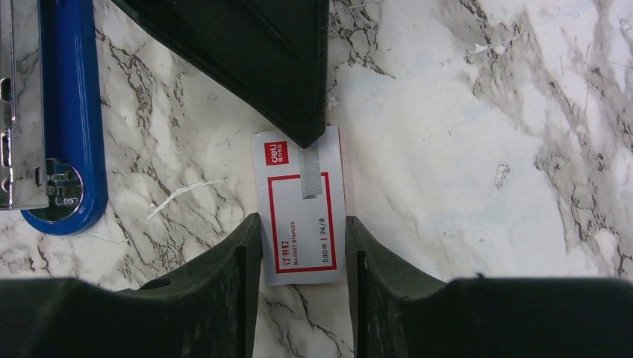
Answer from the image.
Fingertips to the thin white scrap at (x=185, y=189), what's the distance in cm? Round it.
=> 6 cm
